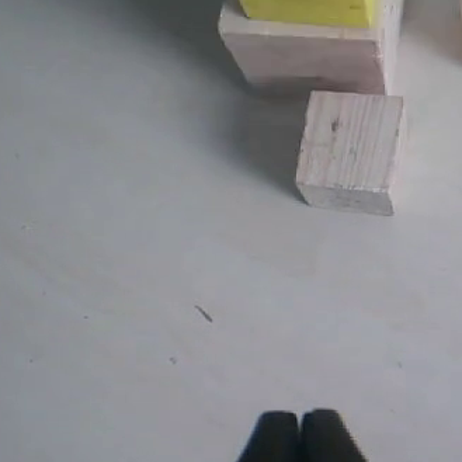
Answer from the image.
Edge to edge, how wide is the plain wood cube at [351, 146]?
About 4.9 centimeters
depth from camera for the plain wood cube at [351, 146]
About 35.0 centimeters
